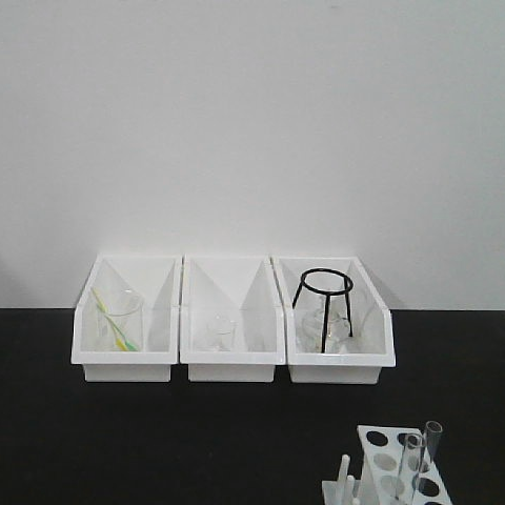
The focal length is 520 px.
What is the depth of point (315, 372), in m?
0.783
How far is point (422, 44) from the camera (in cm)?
79.2
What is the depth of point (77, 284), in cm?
96.1
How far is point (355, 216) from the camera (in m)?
0.909
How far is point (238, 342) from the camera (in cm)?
87.6
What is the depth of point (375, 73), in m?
0.813
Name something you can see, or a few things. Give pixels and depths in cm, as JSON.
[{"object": "yellow green stirring stick", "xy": [121, 342], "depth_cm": 87.2}, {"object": "small clear glass beaker", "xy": [222, 317], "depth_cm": 95.6}, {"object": "large clear glass beaker", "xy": [118, 312], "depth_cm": 95.7}]
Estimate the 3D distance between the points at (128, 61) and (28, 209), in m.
0.307
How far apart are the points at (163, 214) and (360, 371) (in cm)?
41.4
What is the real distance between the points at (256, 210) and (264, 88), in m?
0.204
